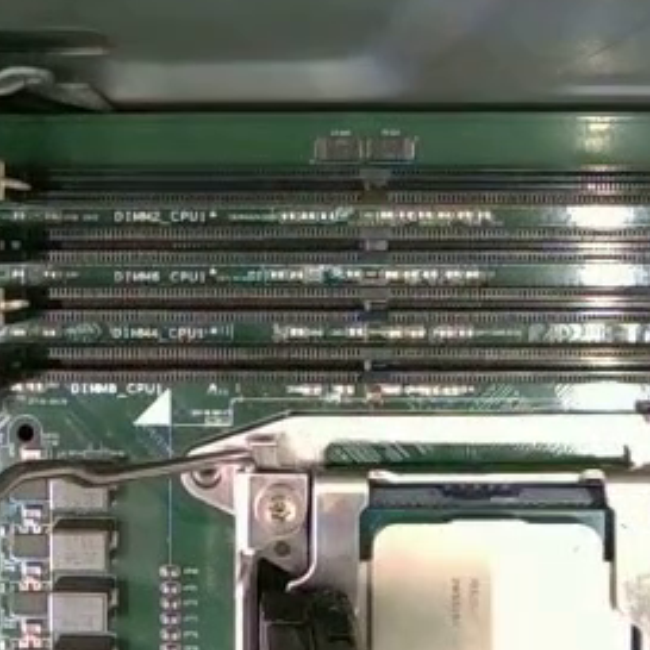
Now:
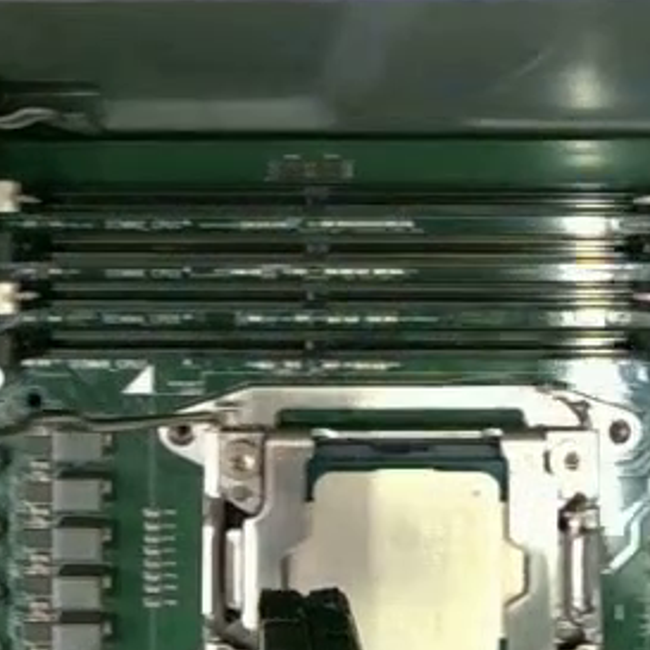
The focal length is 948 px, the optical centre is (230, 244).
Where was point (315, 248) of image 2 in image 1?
[372, 246]
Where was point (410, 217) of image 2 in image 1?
[489, 207]
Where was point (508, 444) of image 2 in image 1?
[612, 488]
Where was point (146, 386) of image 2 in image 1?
[162, 416]
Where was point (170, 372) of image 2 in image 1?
[192, 399]
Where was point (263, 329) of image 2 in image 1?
[307, 345]
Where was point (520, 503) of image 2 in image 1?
[628, 562]
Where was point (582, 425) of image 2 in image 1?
out of view
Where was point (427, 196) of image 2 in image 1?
[510, 181]
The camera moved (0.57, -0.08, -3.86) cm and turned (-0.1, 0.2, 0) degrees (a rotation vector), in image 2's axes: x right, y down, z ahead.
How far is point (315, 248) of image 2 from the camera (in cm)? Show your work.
In image 1: (372, 246)
Lens distortion: small
Corrected for the turn = (372, 246) rotated by (0.1, -0.2, 0) degrees = (369, 244)
Disparity in x = 369 - 315 = 54 px
Pixels from centre = 369 - 230 = 139 px
Depth = (focal length * move right - pixels from centre * move ahead) / disparity = (948 * 0.57 - 139 * (-3.86)) / 54 = (540.36 - (-536.54)) / 54 = 1076.9 / 54 = 19.9 cm
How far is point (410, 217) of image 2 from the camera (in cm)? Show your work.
In image 1: (489, 207)
Lens distortion: small
Corrected for the turn = (489, 207) rotated by (0.1, -0.2, 0) degrees = (485, 205)
Disparity in x = 485 - 410 = 75 px
Pixels from centre = 485 - 230 = 255 px
Depth = (focal length * move right - pixels from centre * move ahead) / disparity = (948 * 0.57 - 255 * (-3.86)) / 75 = (540.36 - (-984.3)) / 75 = 1524.66 / 75 = 20.3 cm
